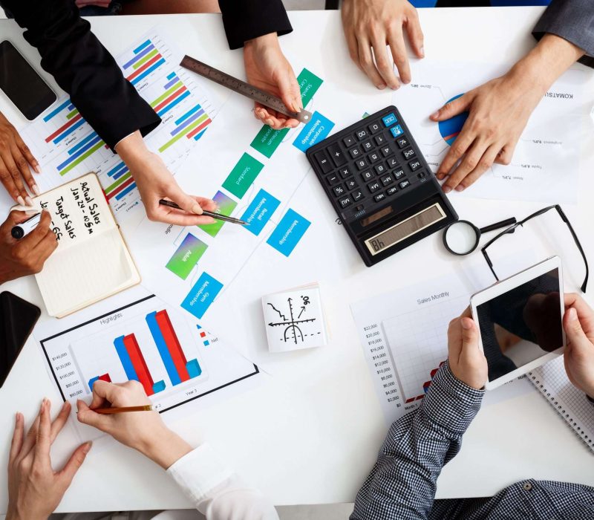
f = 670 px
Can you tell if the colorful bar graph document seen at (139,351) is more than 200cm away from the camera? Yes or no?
no
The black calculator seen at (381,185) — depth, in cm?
Close to 98cm.
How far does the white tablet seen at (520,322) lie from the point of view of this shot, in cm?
Somewhere near 91cm.
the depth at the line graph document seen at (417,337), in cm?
Somewhere near 98cm.
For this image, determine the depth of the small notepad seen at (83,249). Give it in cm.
It's 101cm away.
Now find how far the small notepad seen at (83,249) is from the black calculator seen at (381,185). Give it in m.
Approximately 0.45m.
